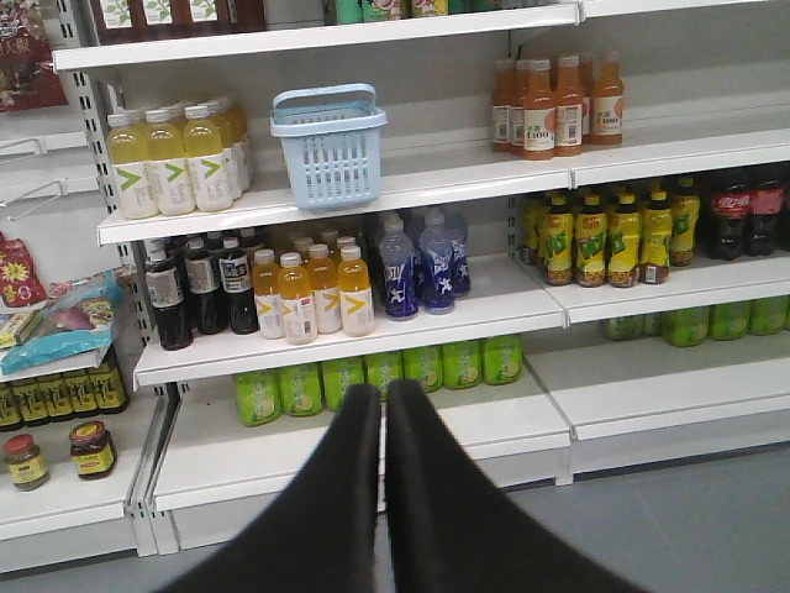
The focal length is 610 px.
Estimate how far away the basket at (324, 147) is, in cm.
102.3
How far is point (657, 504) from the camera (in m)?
1.316
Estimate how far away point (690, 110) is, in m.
1.525
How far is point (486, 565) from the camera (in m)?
0.062
